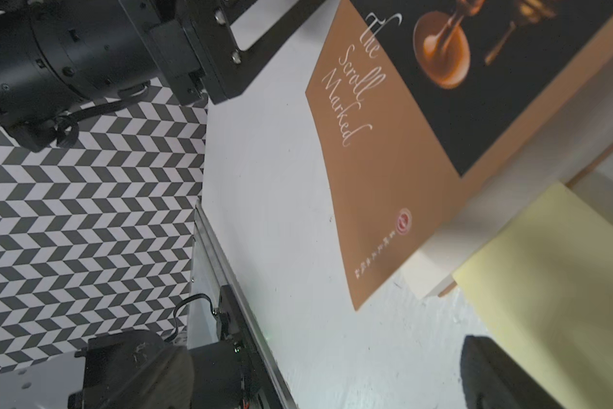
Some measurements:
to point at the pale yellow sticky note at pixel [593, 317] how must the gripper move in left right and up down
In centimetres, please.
right by 8.7 and up by 0.8
